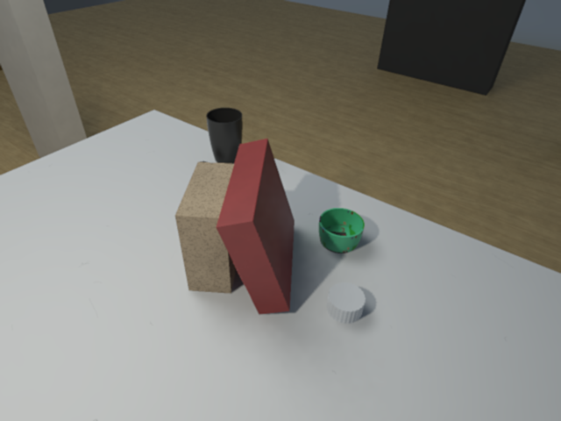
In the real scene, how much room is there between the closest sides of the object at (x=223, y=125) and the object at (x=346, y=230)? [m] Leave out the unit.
0.203

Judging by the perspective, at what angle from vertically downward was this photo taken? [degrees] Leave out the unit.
51

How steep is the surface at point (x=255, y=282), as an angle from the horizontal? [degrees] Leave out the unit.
90

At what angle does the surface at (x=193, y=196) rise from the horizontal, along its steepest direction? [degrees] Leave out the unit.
0

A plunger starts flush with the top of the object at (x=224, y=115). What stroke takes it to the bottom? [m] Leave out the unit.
0.076

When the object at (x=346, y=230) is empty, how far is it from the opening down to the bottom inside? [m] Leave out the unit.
0.026

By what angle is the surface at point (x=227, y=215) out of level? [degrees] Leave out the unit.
17

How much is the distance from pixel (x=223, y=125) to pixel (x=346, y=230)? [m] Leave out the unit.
0.245

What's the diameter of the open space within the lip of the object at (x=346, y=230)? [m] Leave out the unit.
0.053

